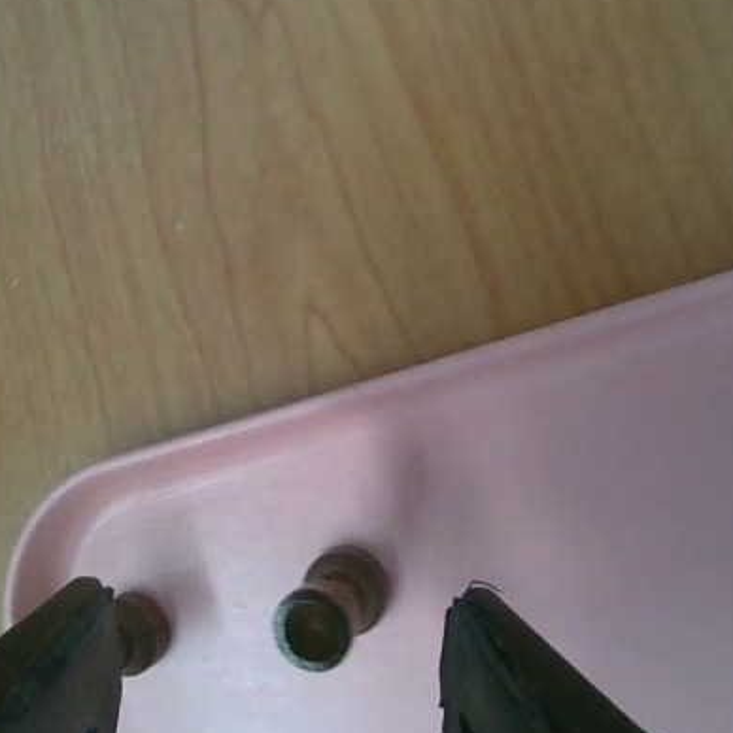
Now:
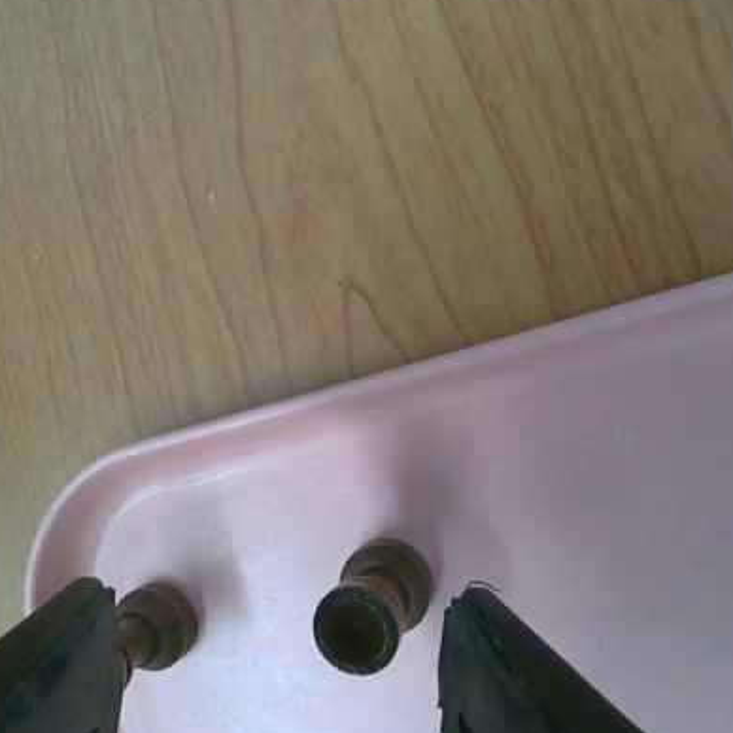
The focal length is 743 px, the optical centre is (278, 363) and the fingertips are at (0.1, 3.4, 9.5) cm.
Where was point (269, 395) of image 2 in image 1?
[235, 412]
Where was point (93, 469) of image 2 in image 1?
[70, 484]
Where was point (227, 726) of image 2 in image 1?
[199, 727]
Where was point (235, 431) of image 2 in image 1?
[207, 445]
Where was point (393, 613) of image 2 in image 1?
[348, 614]
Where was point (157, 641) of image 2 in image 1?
[131, 647]
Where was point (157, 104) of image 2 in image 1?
[129, 139]
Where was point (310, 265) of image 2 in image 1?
[273, 289]
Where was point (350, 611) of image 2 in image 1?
[309, 613]
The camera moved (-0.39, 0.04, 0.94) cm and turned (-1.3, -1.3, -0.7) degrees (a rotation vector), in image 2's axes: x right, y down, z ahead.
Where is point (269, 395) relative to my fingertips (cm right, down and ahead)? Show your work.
Match in image 1: (235, 412)
Lens distortion: small
Corrected for the turn = (235, 412) rotated by (1.3, 1.3, 0.7) degrees = (251, 395)
Parallax in x = 251 - 269 = -18 px
Pixels from centre = 251 - 278 = -27 px
Depth = (focal length × move right - pixels from centre × move ahead) / parallax = (743 × (-0.39) - (-27) × 0.94) / (-18) = (-289.77 - (-25.38)) / (-18) = -264.39 / (-18) = 14.7 cm
Right of the camera = (x - centre x) × depth / focal length = (269 - 278) × 14.7 / 743 = -0.2 cm
Down from the camera = (y - centre y) × depth / focal length = (395 - 363) × 14.7 / 743 = 0.6 cm
From the fingertips = (right, down, depth) - fingertips = (-0.2, 0.6, 14.7) - (0.1, 3.4, 9.5) = (-0.3, -2.8, 5.2) cm
Is that point where the fingertips would close? no
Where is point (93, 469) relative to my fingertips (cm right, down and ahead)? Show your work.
Match in image 1: (70, 484)
Lens distortion: small
Corrected for the turn = (70, 484) rotated by (1.3, 1.3, 0.7) degrees = (87, 464)
Parallax in x = 87 - 93 = -6 px, too small to triangulate
Depth by eye ≈ 14.9 cm
Right of the camera = (x - centre x) × depth / focal length = (93 - 278) × 14.9 / 743 = -3.7 cm
Down from the camera = (y - centre y) × depth / focal length = (469 - 363) × 14.9 / 743 = 2.1 cm
From the fingertips = (right, down, depth) - fingertips = (-3.7, 2.1, 14.9) - (0.1, 3.4, 9.5) = (-3.8, -1.3, 5.4) cm
Is that point where the fingertips would close? no
